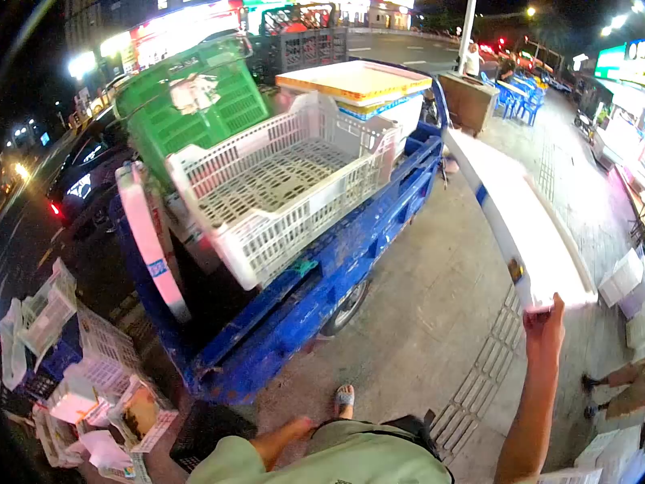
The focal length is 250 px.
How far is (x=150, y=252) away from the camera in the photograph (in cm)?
66.8

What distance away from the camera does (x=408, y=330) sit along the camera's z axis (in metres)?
1.58

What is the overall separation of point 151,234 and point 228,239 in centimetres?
44.6

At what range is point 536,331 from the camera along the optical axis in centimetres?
32.3

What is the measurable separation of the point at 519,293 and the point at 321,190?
18.08 inches

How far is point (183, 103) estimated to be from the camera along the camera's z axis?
562mm

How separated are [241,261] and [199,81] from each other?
575mm

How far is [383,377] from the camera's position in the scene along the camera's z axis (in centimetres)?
136.1

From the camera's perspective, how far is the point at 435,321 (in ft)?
5.28

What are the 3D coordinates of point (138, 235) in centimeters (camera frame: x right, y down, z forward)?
(-58.3, -2.0, 62.2)

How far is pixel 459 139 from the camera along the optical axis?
0.62 meters

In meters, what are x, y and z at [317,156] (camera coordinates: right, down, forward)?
(-0.020, -0.292, 0.813)

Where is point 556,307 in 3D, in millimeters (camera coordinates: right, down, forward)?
(442, 127, 298)

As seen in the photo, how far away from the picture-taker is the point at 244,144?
69.6cm

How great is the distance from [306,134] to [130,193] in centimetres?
64.4

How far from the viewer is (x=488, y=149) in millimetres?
692
